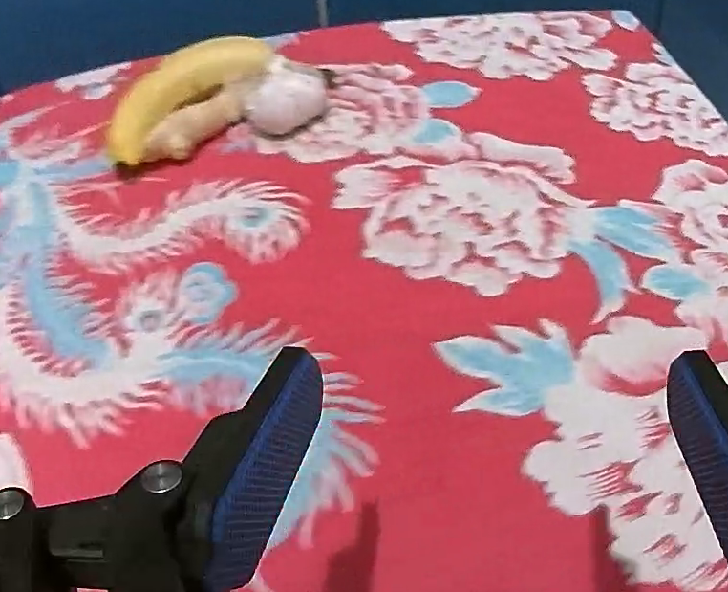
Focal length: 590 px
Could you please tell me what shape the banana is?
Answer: Curved and elongated
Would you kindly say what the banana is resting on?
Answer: A patterned cloth
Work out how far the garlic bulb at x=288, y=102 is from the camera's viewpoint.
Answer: 13.4 in.
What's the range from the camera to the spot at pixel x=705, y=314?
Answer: 9.7 in.
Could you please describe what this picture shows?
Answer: A gripper with two dark, blue-padded fingers is held over a red floral cloth, with a yellow banana, a pale knobbly item and a whitish bulb-like item grouped near the far edge.
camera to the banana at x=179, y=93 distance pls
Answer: 14.7 in.
